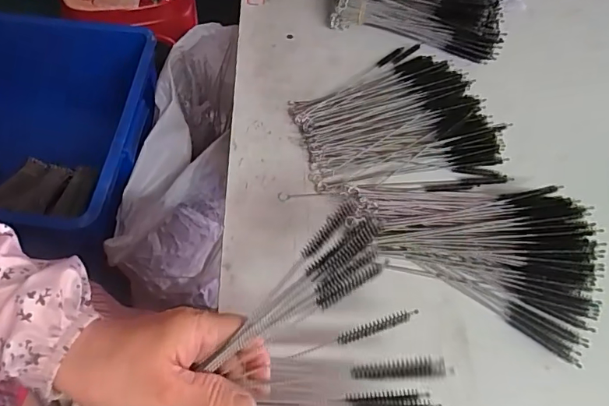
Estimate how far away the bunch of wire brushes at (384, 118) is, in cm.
51.4
